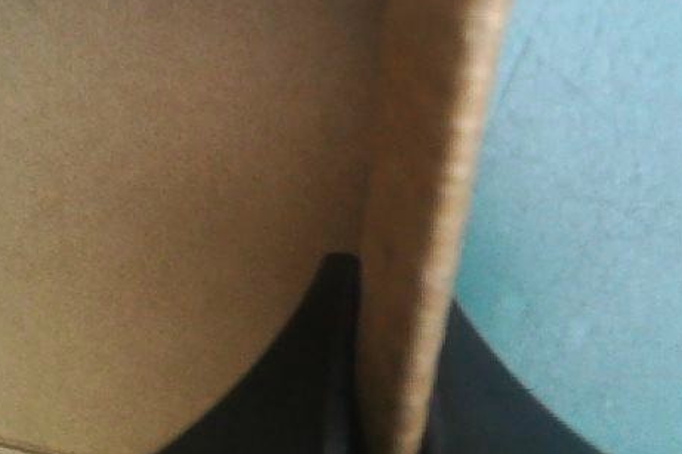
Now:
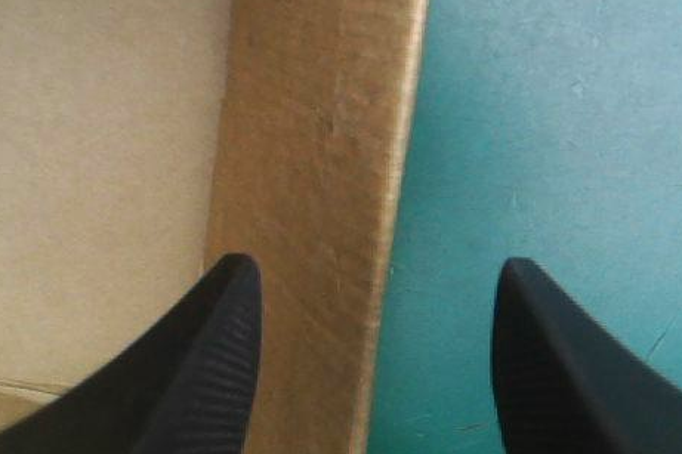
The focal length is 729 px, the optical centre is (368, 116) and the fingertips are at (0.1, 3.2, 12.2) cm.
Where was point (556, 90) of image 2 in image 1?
[669, 285]
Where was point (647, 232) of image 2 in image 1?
out of view
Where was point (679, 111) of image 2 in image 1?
out of view
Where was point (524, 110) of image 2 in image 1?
[631, 300]
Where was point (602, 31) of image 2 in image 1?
out of view
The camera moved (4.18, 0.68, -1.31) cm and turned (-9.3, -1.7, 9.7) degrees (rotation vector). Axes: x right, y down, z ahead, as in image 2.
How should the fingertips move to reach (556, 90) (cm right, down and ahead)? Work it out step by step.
Same point in image 1: (669, 285)
Lens distortion: small
With the camera's turn undone = (669, 285) rotated by (9.3, 1.7, -9.7) degrees = (703, 112)
Disparity in x = 703 − 556 = 147 px
Pixels from centre = 703 − 368 = 335 px
Depth = (focal length × move right − pixels from centre × move ahead) ÷ disparity = (729 × 4.18 − 335 × (-1.31)) ÷ 147 = (3047.22 − (-438.85)) ÷ 147 = 3486.07 ÷ 147 = 23.7 cm
Right of the camera = (x − centre x) × depth ÷ focal length = (556 − 368) × 23.7 ÷ 729 = 6.1 cm
Down from the camera = (y − centre y) × depth ÷ focal length = (90 − 116) × 23.7 ÷ 729 = -0.8 cm
From the fingertips = (right, down, depth) − fingertips = (6.1, -0.8, 23.7) − (0.1, 3.2, 12.2) = (6.0, -4.0, 11.5) cm
Between the fingers? no
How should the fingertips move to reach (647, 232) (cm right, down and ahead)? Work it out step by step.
Same point in image 1: out of view, so can't triangulate
Estimated depth ≈ 24.6 cm
Right of the camera = (x − centre x) × depth ÷ focal length = (647 − 368) × 24.6 ÷ 729 = 9.4 cm
Down from the camera = (y − centre y) × depth ÷ focal length = (232 − 116) × 24.6 ÷ 729 = 3.9 cm
From the fingertips = (right, down, depth) − fingertips = (9.4, 3.9, 24.6) − (0.1, 3.2, 12.2) = (9.3, 0.7, 12.4) cm
Between the fingers? no
